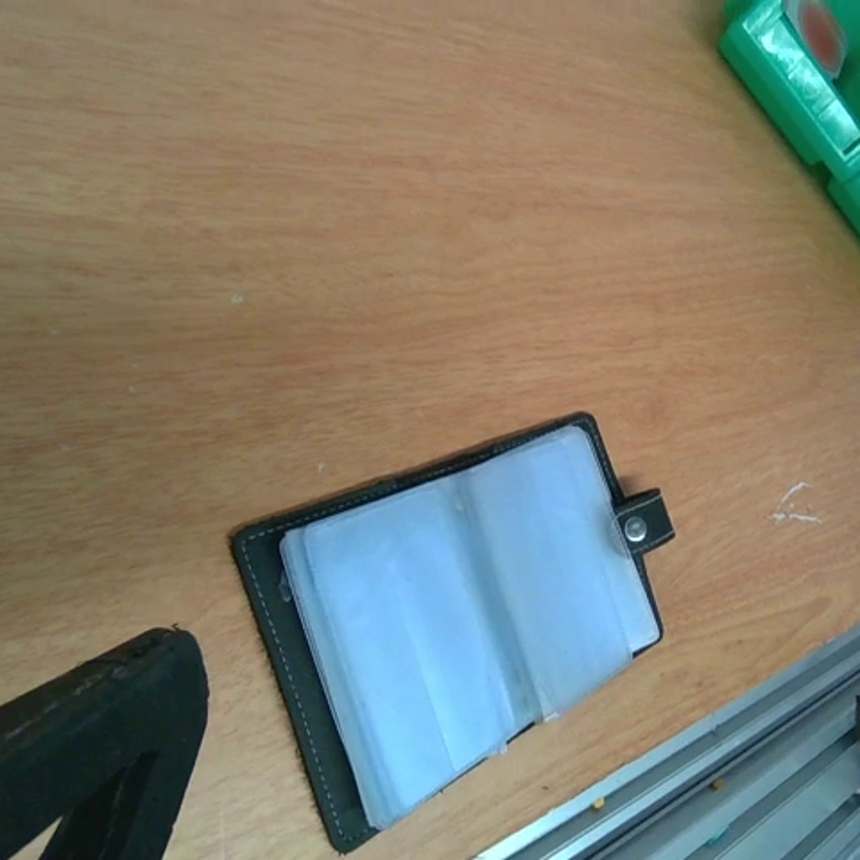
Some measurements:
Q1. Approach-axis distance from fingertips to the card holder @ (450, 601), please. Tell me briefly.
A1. Around 118 millimetres to go.

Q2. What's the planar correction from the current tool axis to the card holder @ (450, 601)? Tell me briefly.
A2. The gripper should go 28 millimetres left and 87 millimetres down.

